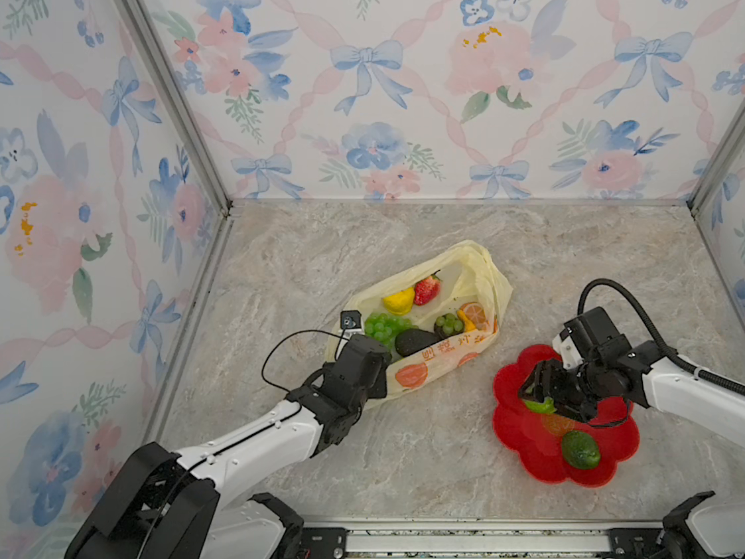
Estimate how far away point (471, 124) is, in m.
1.099
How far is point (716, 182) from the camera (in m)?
1.186
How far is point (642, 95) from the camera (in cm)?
104.0
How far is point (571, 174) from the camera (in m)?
1.209
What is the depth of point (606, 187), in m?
1.238
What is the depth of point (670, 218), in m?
1.198
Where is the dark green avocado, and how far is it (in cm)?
(578, 446), 80.2 cm
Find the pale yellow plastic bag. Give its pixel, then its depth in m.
(428, 320), 1.018 m
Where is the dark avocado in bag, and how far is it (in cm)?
(408, 341), 93.5 cm
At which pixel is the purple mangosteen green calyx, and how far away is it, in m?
(448, 324), 0.949 m
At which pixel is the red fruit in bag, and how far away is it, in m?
(426, 290), 1.020 m
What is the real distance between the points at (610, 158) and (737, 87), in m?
0.281
